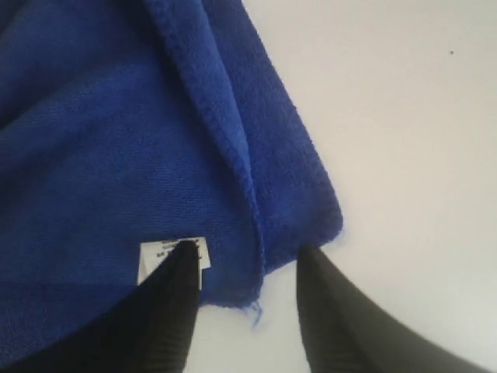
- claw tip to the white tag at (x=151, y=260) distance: 5.1 cm.
